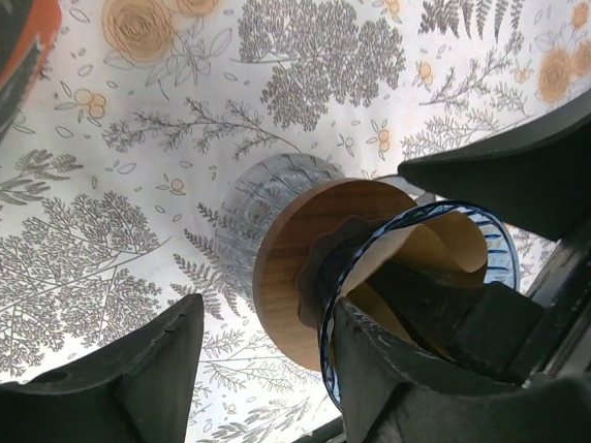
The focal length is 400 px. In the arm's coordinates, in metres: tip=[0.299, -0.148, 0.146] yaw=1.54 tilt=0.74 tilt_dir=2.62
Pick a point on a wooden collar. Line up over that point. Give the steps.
Wooden collar: at (294, 271)
Going straight down, the gripper lands at: (187, 237)
Error right in the image ≈ 0.027 m
Error up in the image ≈ 0.002 m
Image right, in the arm's axes = (cos(yaw), sin(yaw)) = (cos(1.54), sin(1.54)) = (0.031, 1.000)
Image up, in the arm's axes = (-sin(yaw), cos(yaw)) = (-1.000, 0.031)
Move = error right · image right + error up · image up = 0.027 · (0.031, 1.000) + 0.002 · (-1.000, 0.031) = (-0.001, 0.027) m
New position = tip + move = (0.299, -0.148) + (-0.001, 0.027) = (0.298, -0.121) m
Distance to move = √((-0.001)² + 0.027²) = 0.027 m
Lined up to begin with (within 0.02 m)? 0.027 ≥ 0.02, so no
